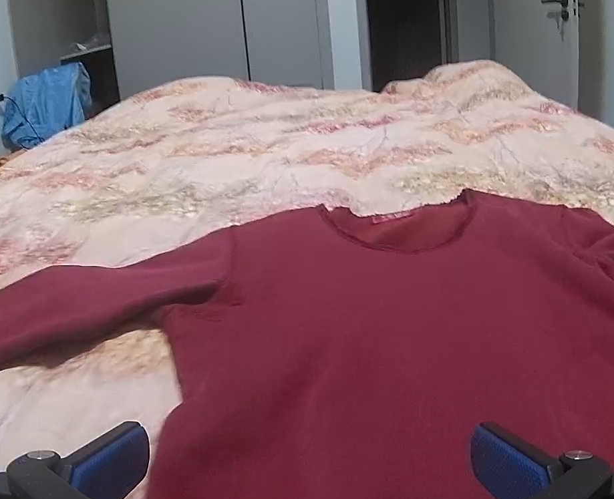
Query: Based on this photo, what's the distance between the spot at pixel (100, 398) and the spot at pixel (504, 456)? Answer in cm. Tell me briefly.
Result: Roughly 26.7 cm in a straight line.
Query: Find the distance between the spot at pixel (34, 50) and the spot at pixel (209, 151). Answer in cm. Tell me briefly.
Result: Roughly 245.7 cm.
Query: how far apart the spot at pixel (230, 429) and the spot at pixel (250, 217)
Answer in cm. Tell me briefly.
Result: approx 36.6 cm
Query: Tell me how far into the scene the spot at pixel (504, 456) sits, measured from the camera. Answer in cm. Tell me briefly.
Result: Somewhere near 10.9 cm.
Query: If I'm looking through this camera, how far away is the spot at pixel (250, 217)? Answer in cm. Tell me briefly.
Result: 58.4 cm, roughly.
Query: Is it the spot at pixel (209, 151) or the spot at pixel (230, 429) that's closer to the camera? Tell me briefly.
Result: The spot at pixel (230, 429) is the nearer one.
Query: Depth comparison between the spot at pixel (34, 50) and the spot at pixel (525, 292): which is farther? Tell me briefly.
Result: The spot at pixel (34, 50) sits farther back.
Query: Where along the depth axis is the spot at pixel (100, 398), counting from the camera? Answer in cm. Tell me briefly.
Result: It's roughly 29.6 cm from the lens.
